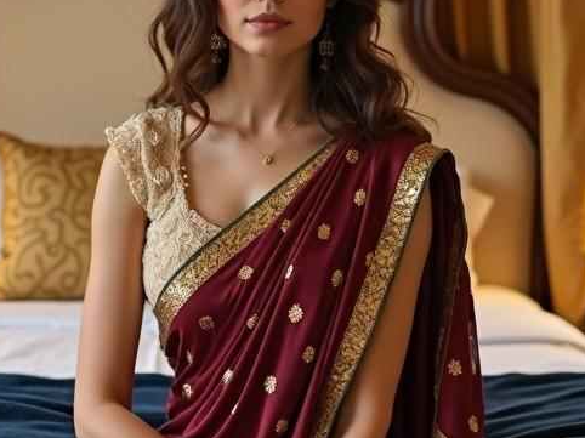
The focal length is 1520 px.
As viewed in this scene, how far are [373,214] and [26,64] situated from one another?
80.1 inches

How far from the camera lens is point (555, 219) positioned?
3.94 metres

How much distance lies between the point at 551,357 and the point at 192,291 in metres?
1.23

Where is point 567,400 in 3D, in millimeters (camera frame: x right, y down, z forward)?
(495, 328, 2760)

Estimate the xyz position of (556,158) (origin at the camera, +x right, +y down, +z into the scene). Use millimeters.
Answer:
(676, -155, 3916)

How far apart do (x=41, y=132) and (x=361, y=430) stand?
2.10 meters

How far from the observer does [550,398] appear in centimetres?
277

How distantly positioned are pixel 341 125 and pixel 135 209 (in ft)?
1.10

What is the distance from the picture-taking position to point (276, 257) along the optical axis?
2.15 meters

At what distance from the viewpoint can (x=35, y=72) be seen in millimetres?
3995

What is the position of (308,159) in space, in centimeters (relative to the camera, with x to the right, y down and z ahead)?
(2, -9, 226)

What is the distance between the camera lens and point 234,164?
2307 mm

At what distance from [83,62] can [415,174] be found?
1.96 m

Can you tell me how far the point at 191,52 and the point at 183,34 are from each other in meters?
0.03

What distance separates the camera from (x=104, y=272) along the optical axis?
2237 millimetres

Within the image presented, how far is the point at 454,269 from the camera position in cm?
222

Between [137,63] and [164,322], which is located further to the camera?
[137,63]

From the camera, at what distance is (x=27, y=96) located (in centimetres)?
400

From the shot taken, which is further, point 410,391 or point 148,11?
point 148,11

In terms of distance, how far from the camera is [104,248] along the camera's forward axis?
2.25 metres

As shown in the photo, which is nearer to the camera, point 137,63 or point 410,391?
point 410,391
